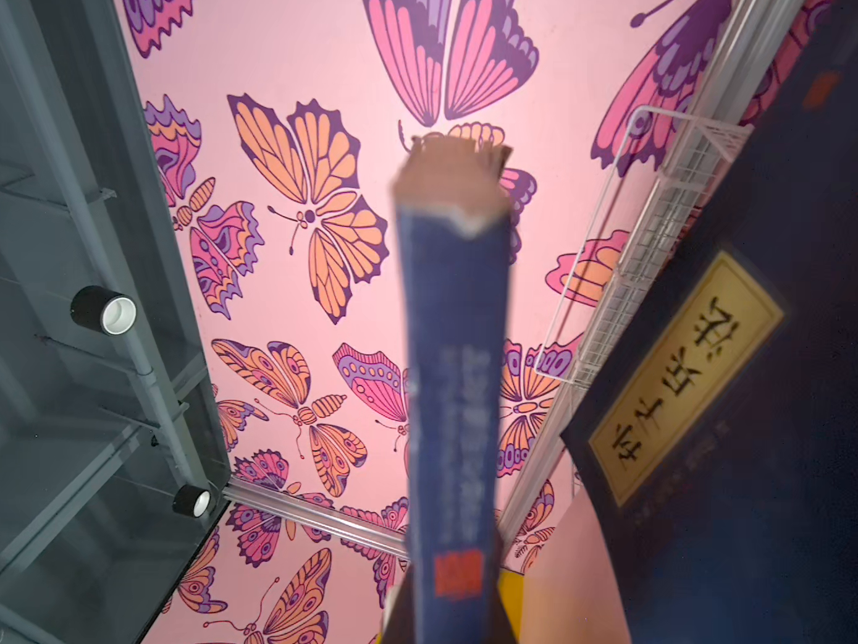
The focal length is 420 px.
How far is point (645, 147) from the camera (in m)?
0.357
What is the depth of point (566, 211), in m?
0.404
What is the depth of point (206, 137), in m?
0.448
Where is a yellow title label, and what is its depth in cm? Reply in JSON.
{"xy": [729, 315], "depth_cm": 12.0}
